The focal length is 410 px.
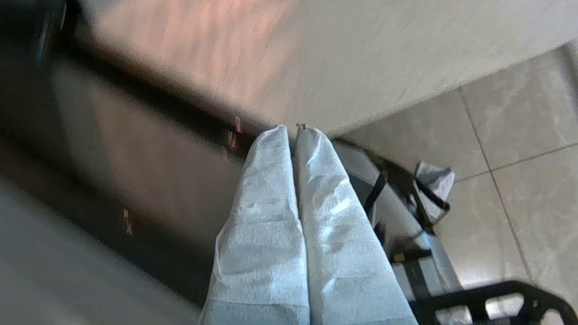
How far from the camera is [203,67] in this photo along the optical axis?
0.395m

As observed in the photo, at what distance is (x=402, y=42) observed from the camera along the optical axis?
1.166ft

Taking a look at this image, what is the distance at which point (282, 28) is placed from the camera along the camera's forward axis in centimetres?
37.0

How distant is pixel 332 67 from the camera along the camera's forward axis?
37.2 cm

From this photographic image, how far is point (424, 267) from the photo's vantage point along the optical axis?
3.143ft

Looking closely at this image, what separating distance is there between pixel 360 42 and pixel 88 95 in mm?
287

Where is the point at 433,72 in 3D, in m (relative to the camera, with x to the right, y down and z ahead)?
(0.120, -0.075, 0.358)

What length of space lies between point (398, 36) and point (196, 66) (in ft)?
0.611

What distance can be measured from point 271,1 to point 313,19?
41 millimetres

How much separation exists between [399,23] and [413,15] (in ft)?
0.038

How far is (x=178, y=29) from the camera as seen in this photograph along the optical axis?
15.32 inches

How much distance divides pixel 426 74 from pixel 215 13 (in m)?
0.195

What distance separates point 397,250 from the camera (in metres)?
1.015

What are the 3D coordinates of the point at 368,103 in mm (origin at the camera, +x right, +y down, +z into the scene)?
(70, -52, 375)

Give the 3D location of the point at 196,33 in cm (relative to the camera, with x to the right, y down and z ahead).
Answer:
(-8.9, -12.3, 38.7)

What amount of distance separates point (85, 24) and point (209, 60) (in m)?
0.140

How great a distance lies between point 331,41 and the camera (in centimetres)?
36.6

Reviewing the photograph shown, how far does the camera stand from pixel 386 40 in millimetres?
357
